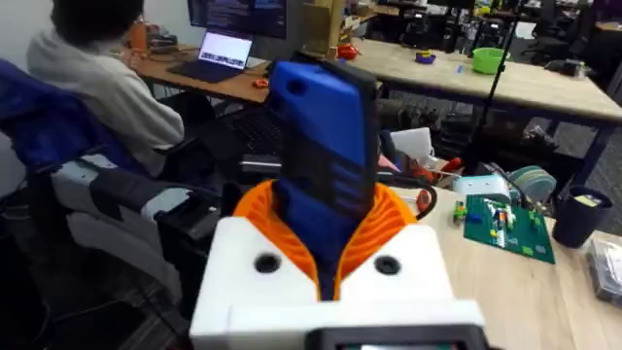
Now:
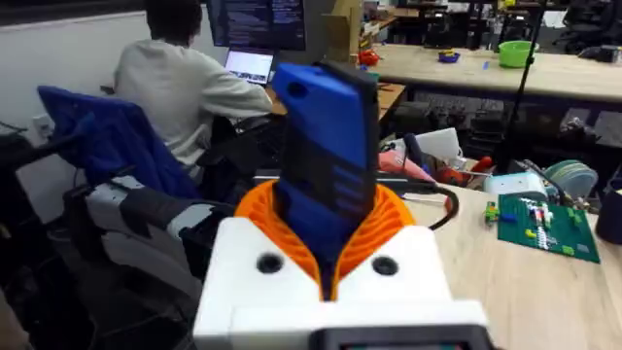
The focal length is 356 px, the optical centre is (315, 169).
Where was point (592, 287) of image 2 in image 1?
[546, 286]
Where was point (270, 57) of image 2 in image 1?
[249, 43]
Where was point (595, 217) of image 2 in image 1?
[552, 221]
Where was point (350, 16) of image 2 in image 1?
[332, 8]
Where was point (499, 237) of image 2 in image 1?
[465, 235]
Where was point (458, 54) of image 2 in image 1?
[434, 56]
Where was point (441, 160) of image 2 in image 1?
[413, 159]
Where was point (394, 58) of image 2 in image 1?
[372, 55]
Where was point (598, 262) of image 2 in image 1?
[553, 263]
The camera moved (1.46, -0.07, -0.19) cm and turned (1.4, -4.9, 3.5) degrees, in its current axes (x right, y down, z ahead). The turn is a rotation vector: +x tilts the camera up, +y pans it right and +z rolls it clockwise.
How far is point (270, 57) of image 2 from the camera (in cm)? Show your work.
Same point in image 1: (249, 43)
Lens distortion: small
Without the rotation = (249, 43) rotated by (-1.4, 4.9, -3.5) degrees = (273, 57)
Disparity in x = 273 - 270 = 3 px, too small to triangulate
Estimated depth ≈ 183.4 cm
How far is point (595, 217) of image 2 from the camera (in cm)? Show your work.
Same point in image 1: (552, 221)
Lens distortion: small
Without the rotation = (552, 221) rotated by (-1.4, 4.9, -3.5) degrees = (603, 217)
Disparity in x = 603 - 595 = 8 px, too small to triangulate
Estimated depth ≈ 70.2 cm
